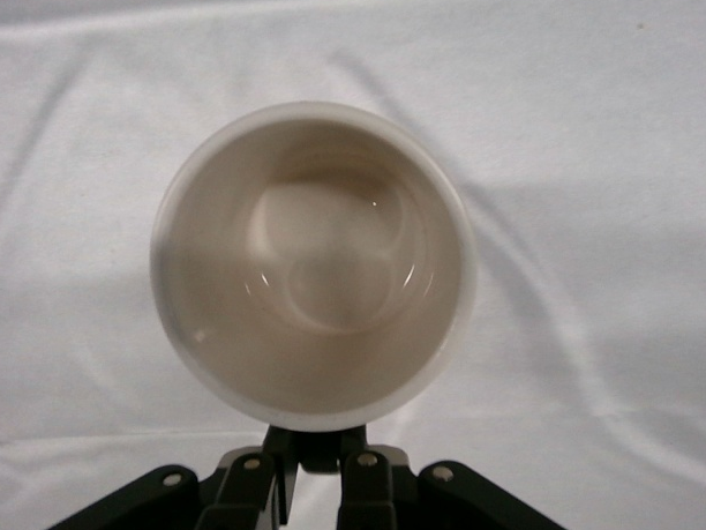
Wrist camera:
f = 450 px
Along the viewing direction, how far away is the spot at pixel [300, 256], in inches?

7.8

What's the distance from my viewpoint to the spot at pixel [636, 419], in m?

0.304

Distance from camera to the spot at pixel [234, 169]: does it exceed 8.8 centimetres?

yes

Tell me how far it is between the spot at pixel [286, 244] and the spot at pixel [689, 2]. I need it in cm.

29.6

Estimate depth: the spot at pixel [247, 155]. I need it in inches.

5.7

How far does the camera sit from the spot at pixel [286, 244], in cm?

19.7

